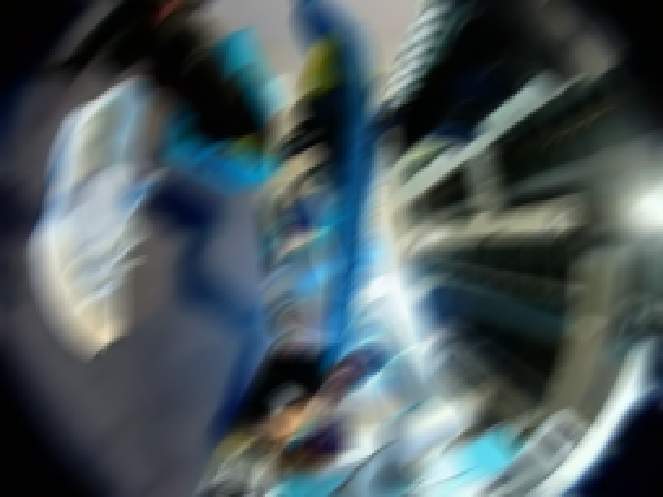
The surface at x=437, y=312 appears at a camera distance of 20.0ft.
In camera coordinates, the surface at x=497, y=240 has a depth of 13.4ft.
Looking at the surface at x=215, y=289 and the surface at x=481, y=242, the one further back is the surface at x=481, y=242.
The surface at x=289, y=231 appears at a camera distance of 6.0ft.
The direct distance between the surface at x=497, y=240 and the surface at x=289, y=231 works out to 15.5ft.
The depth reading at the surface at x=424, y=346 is 5.2ft.
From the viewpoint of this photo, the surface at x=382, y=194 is 8.1ft away.
